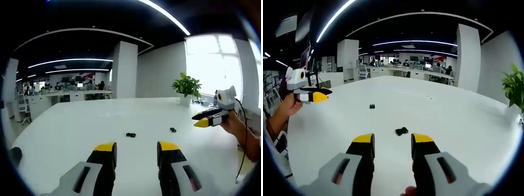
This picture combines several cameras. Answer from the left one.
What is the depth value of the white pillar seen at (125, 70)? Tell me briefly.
Looks like 8.7 ft.
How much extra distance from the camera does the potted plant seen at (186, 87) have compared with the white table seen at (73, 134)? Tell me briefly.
Close to 1.8 ft.
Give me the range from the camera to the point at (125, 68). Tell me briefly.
About 8.7 ft.
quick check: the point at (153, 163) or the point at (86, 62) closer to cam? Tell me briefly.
Going with the point at (153, 163).
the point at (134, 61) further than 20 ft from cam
No
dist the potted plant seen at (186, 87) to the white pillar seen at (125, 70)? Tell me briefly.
Somewhere around 7.3 ft.
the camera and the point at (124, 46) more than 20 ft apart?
No
